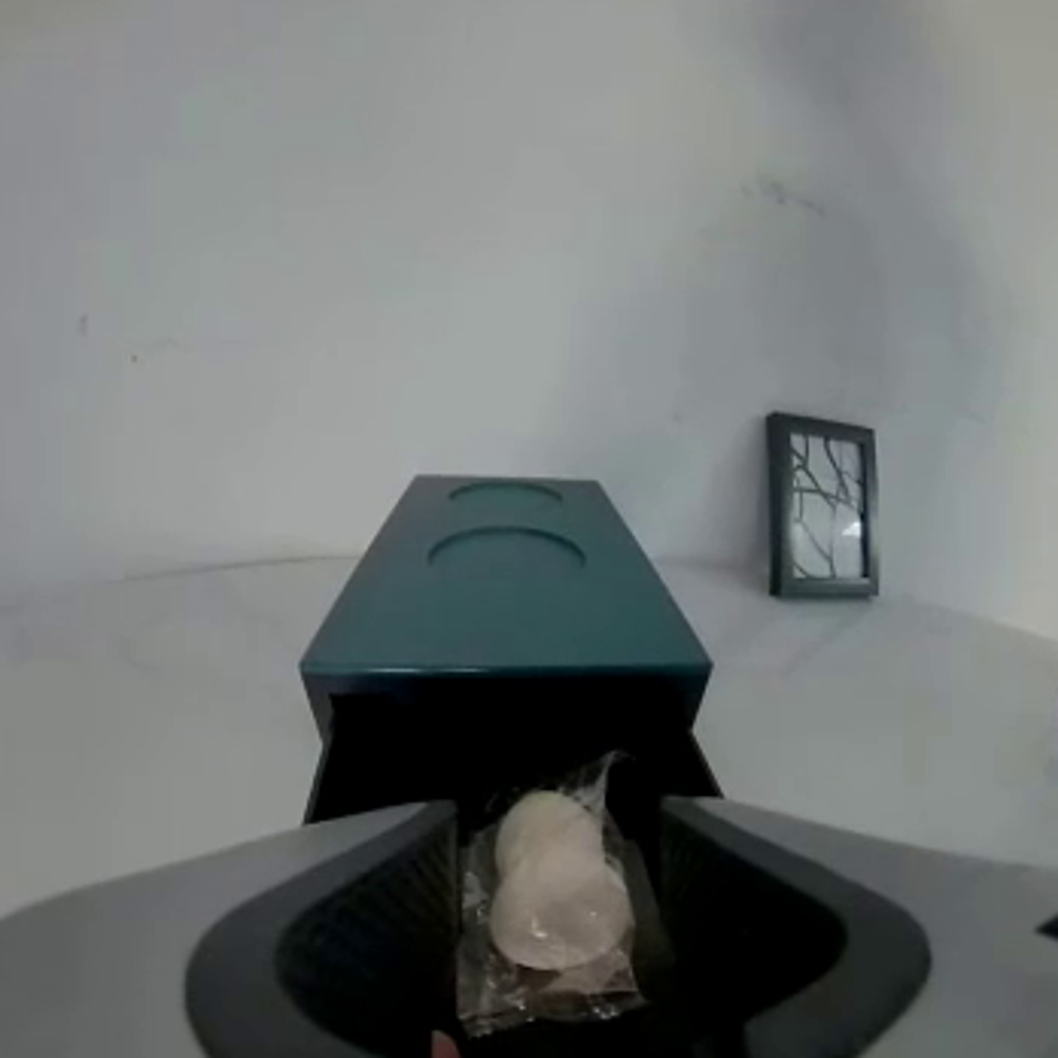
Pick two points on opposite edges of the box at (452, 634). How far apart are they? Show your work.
Physical span: about 15.4 cm
Endpoints: (301, 659), (673, 600)
Span in pixels = sqrt((673 - 301)^2 + (659 - 600)^2) = 377 px
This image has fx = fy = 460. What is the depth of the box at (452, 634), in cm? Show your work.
Depth = focal length * physical span / span in pixels = 460 * 15.4 / 377 = 18.8 cm
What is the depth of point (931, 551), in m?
0.439
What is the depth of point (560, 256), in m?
0.287
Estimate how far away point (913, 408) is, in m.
0.365
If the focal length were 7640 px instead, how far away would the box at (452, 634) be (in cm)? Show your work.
Depth = focal length * physical span / span in pixels = 7640 * 15.4 / 377 = 312.1 cm
